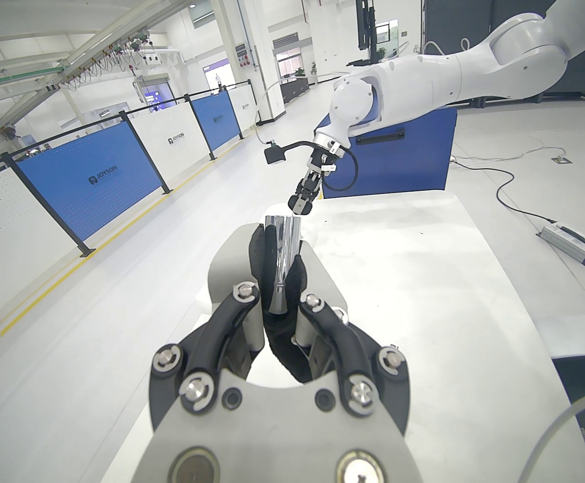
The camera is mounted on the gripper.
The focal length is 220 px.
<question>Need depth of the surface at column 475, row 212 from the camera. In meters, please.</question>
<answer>It's roughly 1.405 m from the lens.</answer>
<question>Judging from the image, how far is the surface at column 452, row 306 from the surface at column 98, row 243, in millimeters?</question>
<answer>approx 3351 mm</answer>
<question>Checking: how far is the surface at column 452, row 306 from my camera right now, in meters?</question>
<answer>0.359 m from the camera.</answer>
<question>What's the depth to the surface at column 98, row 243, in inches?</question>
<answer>Approximately 101.4 in.</answer>
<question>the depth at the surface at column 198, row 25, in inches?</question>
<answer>Close to 206.4 in.</answer>
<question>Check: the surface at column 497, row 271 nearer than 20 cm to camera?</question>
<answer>no</answer>
